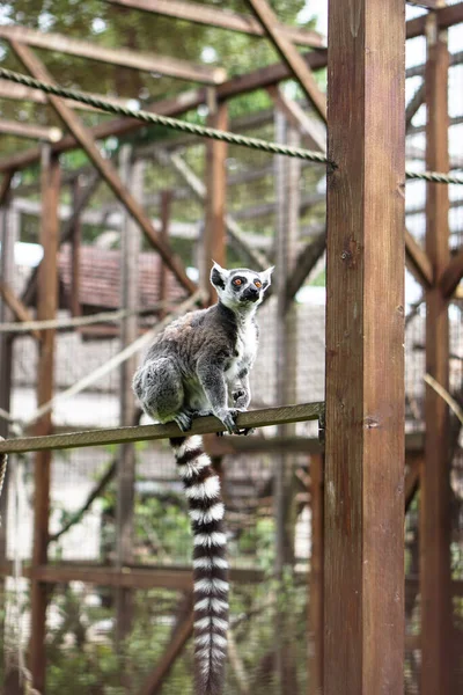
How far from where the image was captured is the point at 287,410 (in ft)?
16.5

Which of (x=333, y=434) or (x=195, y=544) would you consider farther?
(x=195, y=544)

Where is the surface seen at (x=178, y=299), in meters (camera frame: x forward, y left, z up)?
(13.81, 0.37, 0.34)

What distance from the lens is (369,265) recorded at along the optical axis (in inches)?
183

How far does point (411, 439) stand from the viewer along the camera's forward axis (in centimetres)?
1087

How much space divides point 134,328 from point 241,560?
195 centimetres

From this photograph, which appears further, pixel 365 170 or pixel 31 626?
pixel 31 626

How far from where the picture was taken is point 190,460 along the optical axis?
21.4ft

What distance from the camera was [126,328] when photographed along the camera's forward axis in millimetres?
14766

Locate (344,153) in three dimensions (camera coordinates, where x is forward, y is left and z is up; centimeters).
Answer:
(480, -28, 48)

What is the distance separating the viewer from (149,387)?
22.7 feet

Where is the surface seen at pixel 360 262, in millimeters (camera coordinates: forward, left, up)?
(4633, -308, 203)

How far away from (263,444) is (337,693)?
770 cm

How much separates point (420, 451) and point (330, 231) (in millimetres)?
6122

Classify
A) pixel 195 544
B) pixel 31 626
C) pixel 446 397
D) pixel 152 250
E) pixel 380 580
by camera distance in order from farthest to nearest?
pixel 152 250, pixel 31 626, pixel 446 397, pixel 195 544, pixel 380 580

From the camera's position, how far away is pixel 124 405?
14418mm

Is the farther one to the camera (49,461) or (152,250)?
(152,250)

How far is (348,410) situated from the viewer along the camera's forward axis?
461 centimetres

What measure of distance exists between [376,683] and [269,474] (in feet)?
35.2

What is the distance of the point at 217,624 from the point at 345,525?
105cm

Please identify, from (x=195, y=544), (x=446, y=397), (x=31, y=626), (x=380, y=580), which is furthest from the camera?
(x=31, y=626)

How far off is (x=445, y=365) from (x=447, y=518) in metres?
0.85

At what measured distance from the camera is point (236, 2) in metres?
12.4
